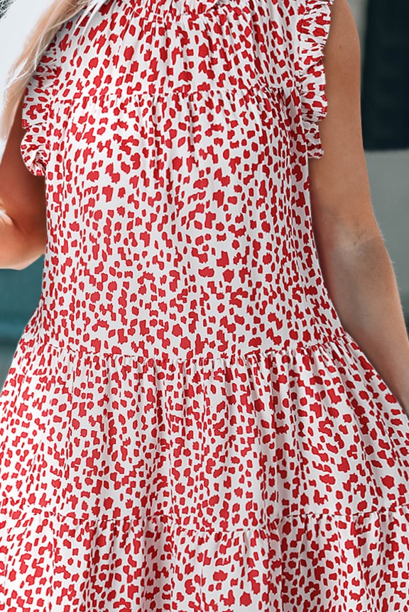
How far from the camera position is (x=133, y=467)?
2.01 meters

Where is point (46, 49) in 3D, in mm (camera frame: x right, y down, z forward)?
(-254, -413, 2179)

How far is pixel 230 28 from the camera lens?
2058 mm

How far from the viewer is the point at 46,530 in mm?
2027

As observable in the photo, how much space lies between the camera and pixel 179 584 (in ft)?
6.53

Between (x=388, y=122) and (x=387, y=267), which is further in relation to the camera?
(x=388, y=122)

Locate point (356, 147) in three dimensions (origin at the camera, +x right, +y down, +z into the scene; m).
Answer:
(0.24, -0.25, 2.13)

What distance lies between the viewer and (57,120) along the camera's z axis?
2107 millimetres

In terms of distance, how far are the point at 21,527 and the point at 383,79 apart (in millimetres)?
6438

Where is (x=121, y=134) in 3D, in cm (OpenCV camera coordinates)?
(-12, -26, 204)

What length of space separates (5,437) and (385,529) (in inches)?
23.5

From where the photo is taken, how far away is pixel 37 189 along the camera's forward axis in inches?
89.5

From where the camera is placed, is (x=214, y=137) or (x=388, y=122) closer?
(x=214, y=137)

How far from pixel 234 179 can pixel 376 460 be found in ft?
1.54

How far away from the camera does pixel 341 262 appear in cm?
214

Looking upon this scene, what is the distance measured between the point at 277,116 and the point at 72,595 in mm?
769

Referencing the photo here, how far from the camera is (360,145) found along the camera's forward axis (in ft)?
6.97

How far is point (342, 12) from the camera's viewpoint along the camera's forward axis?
6.94 ft

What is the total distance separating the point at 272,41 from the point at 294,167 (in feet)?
0.64

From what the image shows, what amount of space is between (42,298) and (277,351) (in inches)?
16.8

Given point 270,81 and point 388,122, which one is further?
point 388,122
